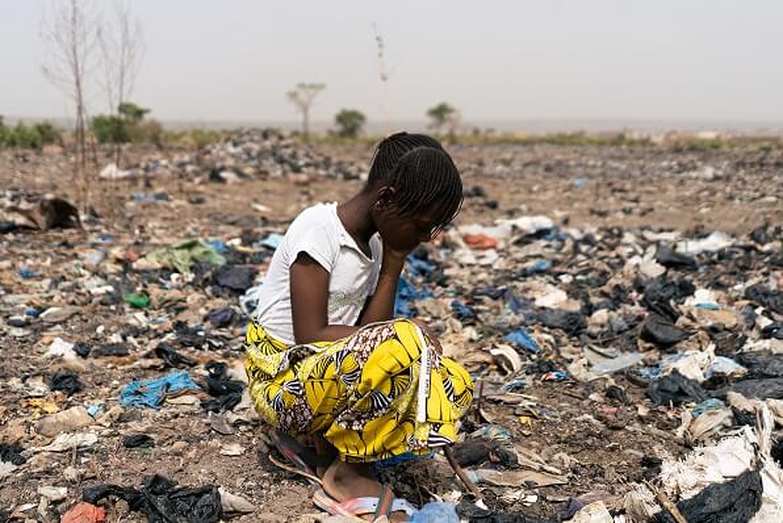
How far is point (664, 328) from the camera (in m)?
3.893
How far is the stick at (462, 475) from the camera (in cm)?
216.4
